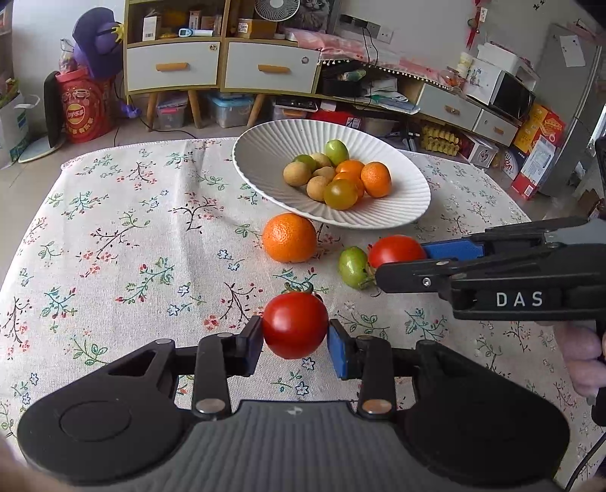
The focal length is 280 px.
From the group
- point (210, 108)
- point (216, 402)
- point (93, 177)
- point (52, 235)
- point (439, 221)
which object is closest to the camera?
point (216, 402)

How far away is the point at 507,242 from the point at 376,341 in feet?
0.39

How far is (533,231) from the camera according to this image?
0.427 feet

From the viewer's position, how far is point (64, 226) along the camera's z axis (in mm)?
207

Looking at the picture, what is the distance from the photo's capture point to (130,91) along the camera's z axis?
2.609 feet

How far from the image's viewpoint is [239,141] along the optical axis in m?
0.27

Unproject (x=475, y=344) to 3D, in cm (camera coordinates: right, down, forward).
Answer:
(15.9, 7.5, 20.3)

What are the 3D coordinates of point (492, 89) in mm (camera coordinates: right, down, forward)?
(1098, -937, 1057)

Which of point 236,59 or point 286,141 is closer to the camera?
point 286,141

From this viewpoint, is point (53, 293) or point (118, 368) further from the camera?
point (53, 293)

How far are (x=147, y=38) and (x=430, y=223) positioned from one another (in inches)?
43.05

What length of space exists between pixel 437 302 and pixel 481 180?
372mm

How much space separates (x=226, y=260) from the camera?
0.22 metres

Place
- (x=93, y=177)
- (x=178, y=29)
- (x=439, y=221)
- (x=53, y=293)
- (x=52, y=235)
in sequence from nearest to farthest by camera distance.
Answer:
(x=53, y=293), (x=52, y=235), (x=93, y=177), (x=439, y=221), (x=178, y=29)

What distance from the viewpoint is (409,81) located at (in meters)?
1.08

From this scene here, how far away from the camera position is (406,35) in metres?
1.05

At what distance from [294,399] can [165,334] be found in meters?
0.09

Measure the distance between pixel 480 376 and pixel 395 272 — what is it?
0.300 ft

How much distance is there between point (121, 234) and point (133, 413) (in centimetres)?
20.9

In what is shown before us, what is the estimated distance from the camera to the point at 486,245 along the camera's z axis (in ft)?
0.50

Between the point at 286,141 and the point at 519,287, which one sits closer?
the point at 519,287

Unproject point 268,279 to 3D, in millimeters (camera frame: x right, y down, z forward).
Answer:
(-20, 15, 214)

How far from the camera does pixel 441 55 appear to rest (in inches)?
44.16
